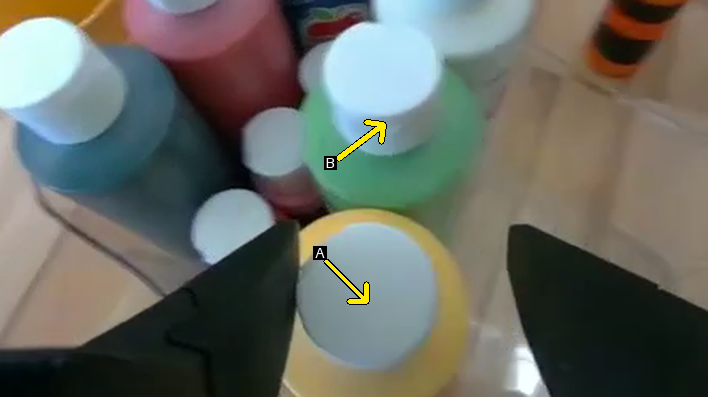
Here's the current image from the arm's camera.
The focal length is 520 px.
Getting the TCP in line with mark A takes 0.9 cm to the left and 0.0 cm down.
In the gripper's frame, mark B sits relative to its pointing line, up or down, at 2.2 cm up.
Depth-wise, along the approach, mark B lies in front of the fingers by 1.4 cm.
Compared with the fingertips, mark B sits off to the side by 0.5 cm to the left.
